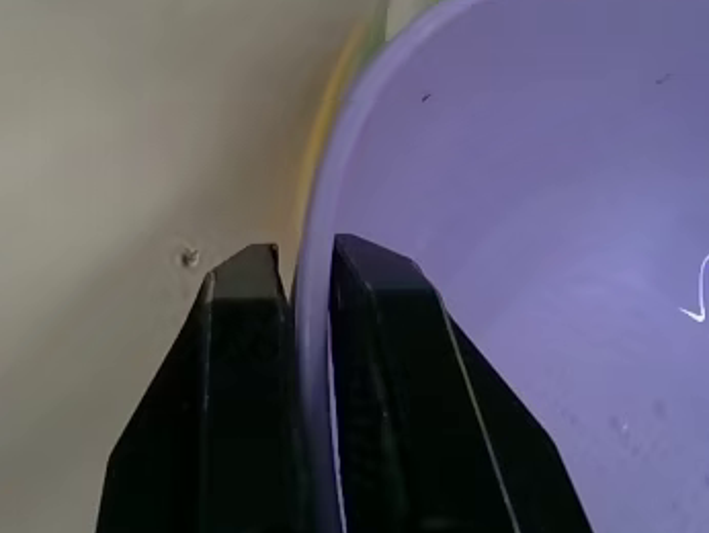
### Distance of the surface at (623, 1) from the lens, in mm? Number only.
122

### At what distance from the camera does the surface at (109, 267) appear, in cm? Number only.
22.3

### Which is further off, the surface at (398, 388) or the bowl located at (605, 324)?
bowl located at (605, 324)

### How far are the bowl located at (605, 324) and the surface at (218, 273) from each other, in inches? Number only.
3.3

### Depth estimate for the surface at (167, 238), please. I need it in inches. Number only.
9.1

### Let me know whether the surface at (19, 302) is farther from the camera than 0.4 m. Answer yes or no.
no

